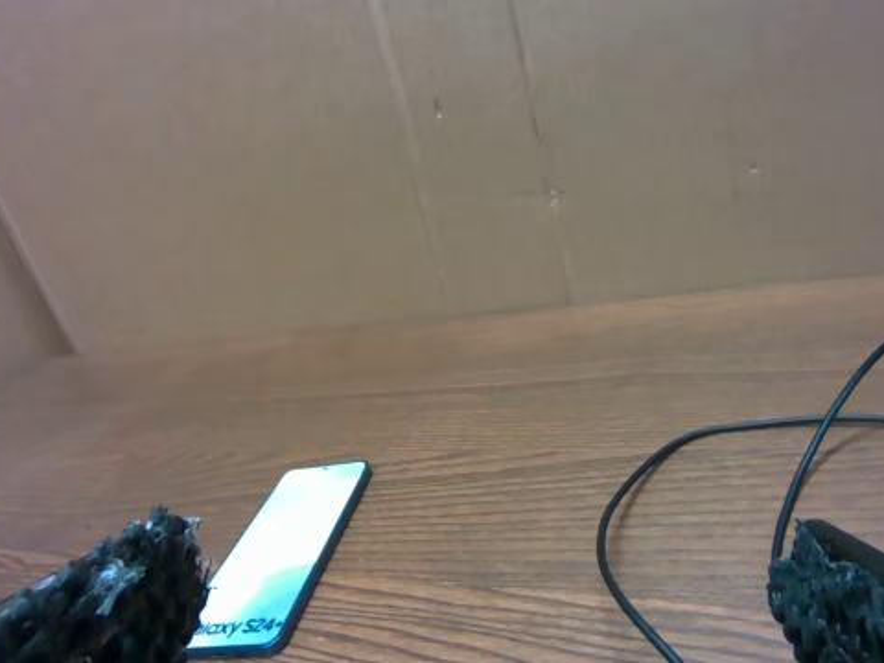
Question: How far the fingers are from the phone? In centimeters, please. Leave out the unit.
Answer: 33.9

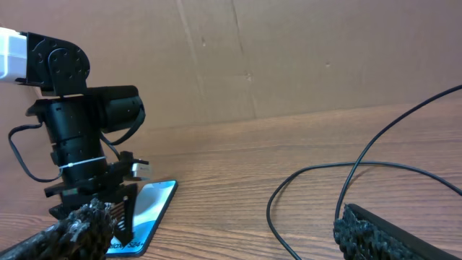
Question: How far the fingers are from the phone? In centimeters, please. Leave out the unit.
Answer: 37.2

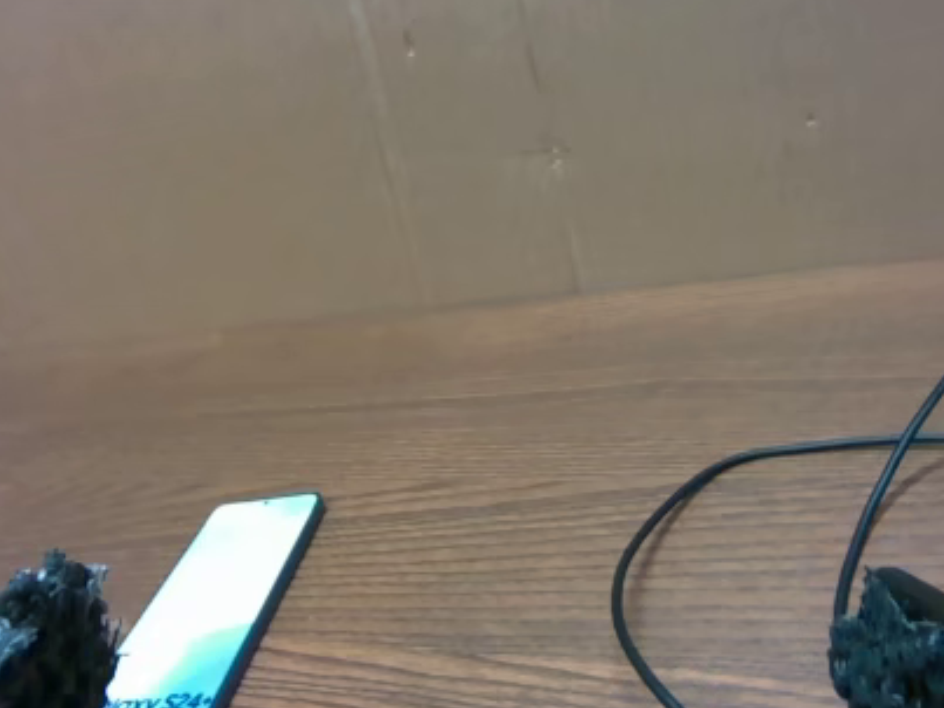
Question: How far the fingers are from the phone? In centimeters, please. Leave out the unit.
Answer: 34.3

